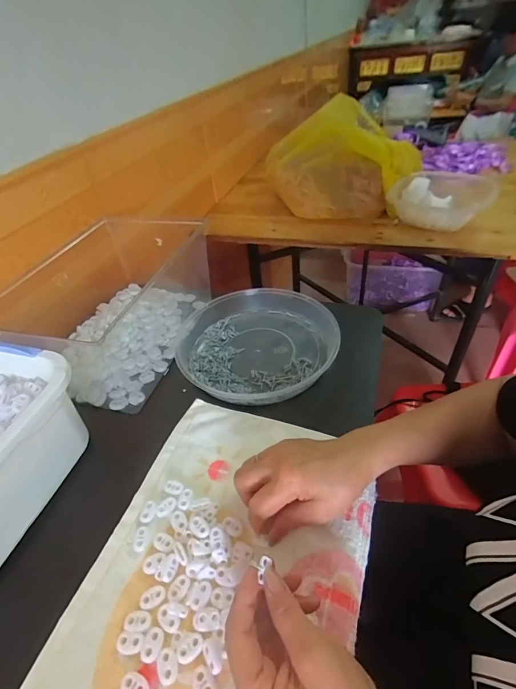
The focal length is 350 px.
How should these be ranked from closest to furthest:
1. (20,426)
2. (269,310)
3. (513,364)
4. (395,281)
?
1. (20,426)
2. (269,310)
3. (513,364)
4. (395,281)

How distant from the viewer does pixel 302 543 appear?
0.335 metres

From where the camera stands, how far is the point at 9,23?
99.3 cm

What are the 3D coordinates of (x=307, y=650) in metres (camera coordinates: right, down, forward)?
(0.031, 0.195, 0.226)

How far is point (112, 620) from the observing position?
0.304 metres

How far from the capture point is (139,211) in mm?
1005

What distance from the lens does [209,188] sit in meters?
1.049

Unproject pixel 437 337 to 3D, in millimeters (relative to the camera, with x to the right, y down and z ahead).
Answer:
(899, -36, 1774)

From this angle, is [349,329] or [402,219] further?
[402,219]

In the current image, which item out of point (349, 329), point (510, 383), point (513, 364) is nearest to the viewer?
point (510, 383)

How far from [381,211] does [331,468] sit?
75.4 centimetres

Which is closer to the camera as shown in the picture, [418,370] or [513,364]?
[513,364]

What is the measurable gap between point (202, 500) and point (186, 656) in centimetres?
12.2

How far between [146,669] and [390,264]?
5.561ft

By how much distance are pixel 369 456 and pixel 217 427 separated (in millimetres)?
188

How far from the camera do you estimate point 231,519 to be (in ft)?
1.155

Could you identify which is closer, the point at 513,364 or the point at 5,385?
the point at 5,385

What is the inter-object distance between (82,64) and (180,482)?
3.988 ft

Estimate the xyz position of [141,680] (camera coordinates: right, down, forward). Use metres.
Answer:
(-0.089, 0.256, 0.271)

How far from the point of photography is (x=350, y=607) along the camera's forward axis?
295 millimetres

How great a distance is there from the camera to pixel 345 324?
55.5 cm

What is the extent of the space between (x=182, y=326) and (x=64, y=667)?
42.2 cm

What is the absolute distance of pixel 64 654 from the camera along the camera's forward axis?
0.938 ft
